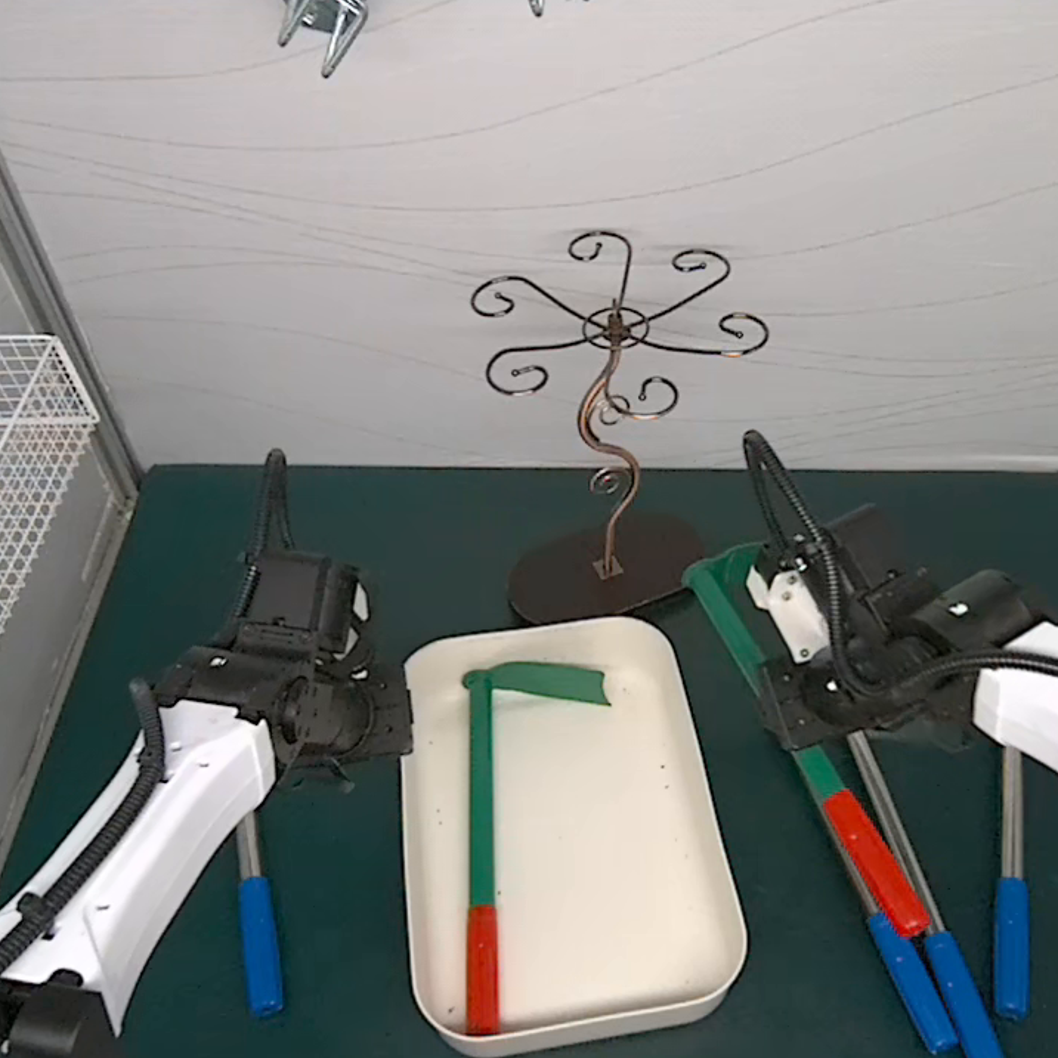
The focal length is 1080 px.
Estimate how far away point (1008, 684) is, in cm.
56.6
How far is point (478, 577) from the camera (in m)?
1.124
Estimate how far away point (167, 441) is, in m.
1.220
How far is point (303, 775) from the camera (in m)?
0.774
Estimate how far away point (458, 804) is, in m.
0.966
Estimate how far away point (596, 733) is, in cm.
102.3
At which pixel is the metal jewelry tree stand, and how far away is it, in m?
(612, 324), 0.909 m
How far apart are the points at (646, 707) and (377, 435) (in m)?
0.445
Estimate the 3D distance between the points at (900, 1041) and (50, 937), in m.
0.639
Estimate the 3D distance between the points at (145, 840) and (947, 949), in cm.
64.0
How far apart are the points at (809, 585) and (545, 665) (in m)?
0.425
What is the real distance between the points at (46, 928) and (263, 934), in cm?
45.3
